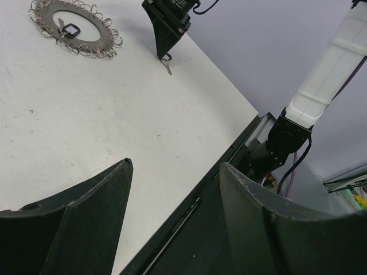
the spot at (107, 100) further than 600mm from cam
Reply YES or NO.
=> NO.
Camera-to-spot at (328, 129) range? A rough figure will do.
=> 669mm.
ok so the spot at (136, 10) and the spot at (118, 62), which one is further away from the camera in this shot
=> The spot at (136, 10).
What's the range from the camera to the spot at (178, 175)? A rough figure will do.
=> 369mm.
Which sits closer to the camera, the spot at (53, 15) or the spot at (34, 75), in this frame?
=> The spot at (34, 75).
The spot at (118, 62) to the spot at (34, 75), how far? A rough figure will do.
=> 161mm.
